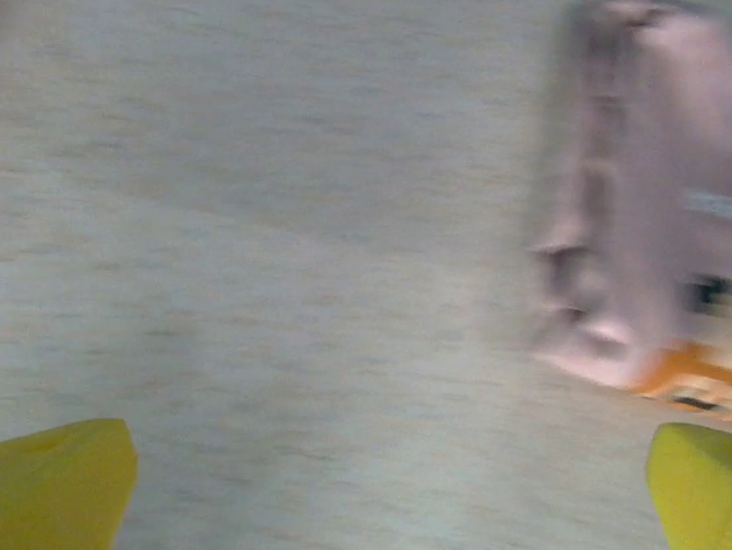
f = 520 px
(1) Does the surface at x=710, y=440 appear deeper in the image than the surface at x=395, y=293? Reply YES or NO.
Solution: NO
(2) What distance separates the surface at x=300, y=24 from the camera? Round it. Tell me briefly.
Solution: The surface at x=300, y=24 sits 23 cm from the camera.
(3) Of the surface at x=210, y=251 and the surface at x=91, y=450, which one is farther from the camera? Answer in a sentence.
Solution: Of the surface at x=91, y=450 and the surface at x=210, y=251, the more distant from the viewpoint is the surface at x=210, y=251.
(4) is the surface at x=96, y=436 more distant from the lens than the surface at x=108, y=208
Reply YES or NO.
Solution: NO
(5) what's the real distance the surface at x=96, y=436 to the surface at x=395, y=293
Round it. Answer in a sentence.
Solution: The direct distance between the surface at x=96, y=436 and the surface at x=395, y=293 works out to 16 cm.
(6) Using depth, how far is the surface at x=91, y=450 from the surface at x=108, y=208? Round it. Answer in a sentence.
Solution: The real-world distance between the surface at x=91, y=450 and the surface at x=108, y=208 is approximately 13 cm.
